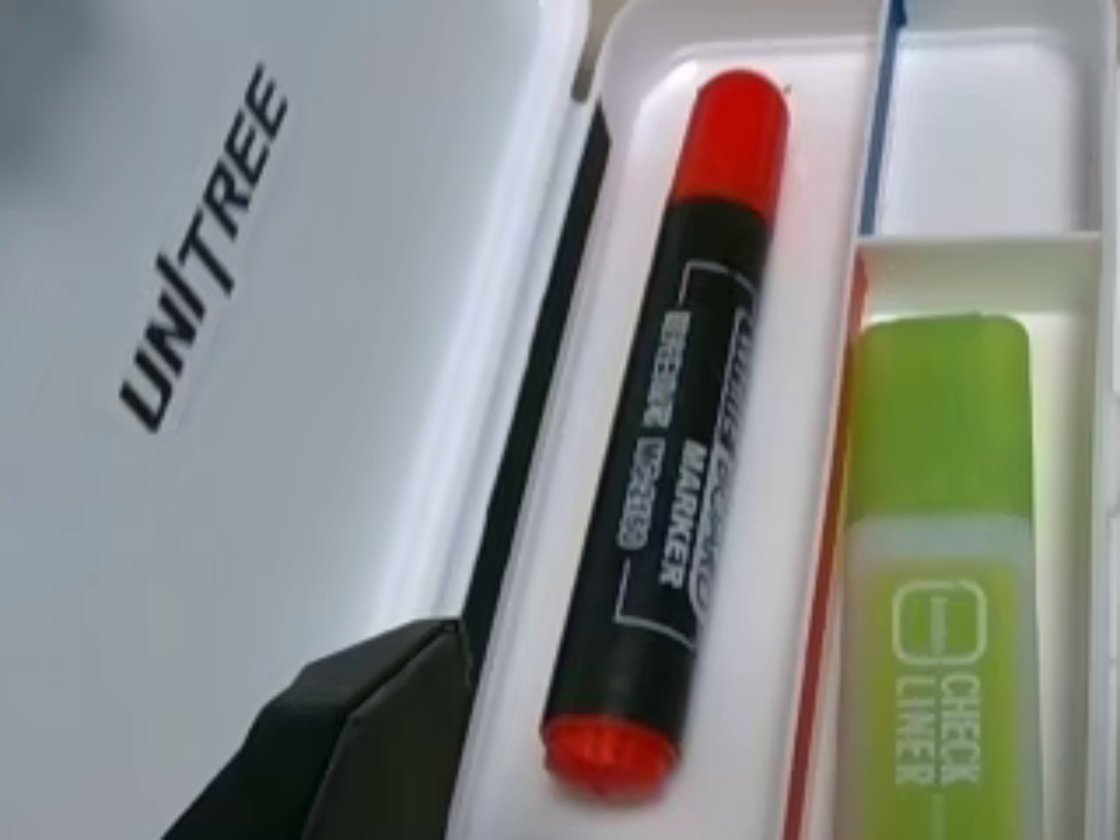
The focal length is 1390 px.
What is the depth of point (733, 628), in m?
0.184
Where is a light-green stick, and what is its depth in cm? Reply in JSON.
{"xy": [936, 712], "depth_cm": 16.6}
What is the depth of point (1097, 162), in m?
0.217
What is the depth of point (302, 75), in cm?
18.0
